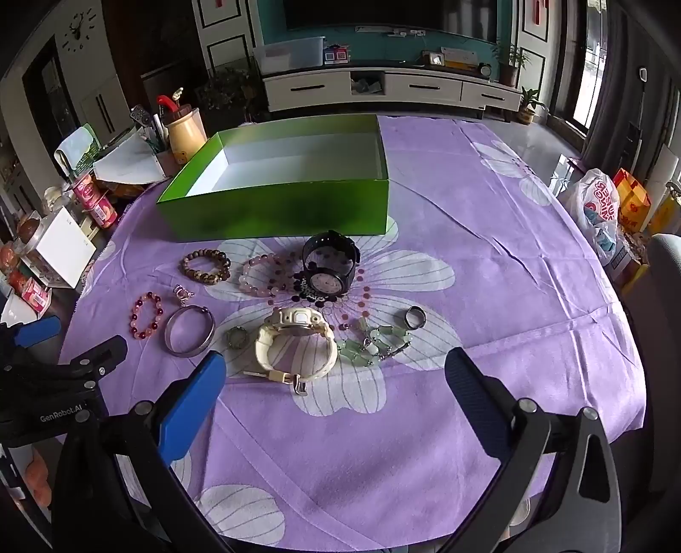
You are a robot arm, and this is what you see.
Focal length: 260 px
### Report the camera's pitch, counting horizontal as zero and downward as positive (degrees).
53

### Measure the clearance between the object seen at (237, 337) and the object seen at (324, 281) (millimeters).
71

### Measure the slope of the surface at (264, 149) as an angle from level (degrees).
89

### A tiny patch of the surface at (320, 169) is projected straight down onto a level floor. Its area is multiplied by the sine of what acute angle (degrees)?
89

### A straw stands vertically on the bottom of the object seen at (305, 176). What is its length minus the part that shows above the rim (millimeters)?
70

